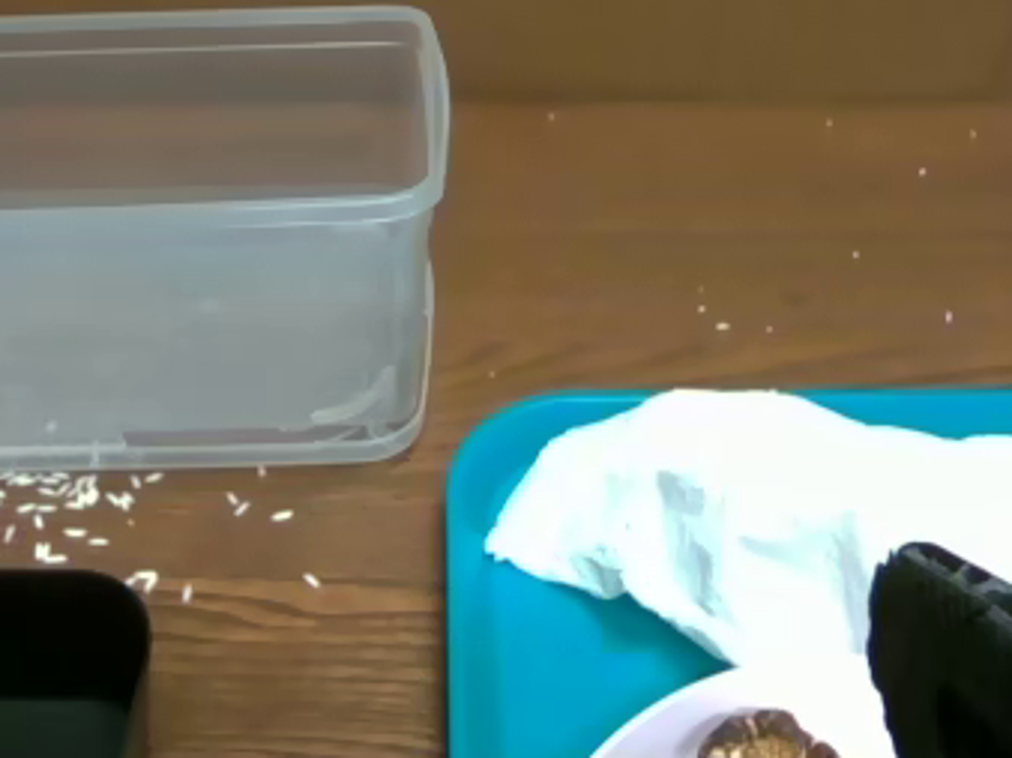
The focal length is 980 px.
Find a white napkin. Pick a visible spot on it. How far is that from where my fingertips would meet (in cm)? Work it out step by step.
Where the fingertips would meet: pixel (405, 581), depth: about 9.5 cm
White napkin: pixel (720, 504), depth: about 26.4 cm
Forward = object depth - fingertip depth = 26.4 - 9.5 = 16.9 cm
Right of the fingertips: about 8.4 cm
Down from the fingertips: about 3.9 cm
Total distance = sqrt(forward^2 + right^2 + down^2) = sqrt(16.9^2 + 8.4^2 + 3.9^2) = 19.3 cm
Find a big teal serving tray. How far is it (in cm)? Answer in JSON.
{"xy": [567, 657], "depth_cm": 26.8}
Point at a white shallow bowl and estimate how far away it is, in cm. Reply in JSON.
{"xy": [824, 693], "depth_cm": 23.9}
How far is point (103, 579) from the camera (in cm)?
24.7
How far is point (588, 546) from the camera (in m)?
0.286
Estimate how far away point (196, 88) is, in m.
0.446
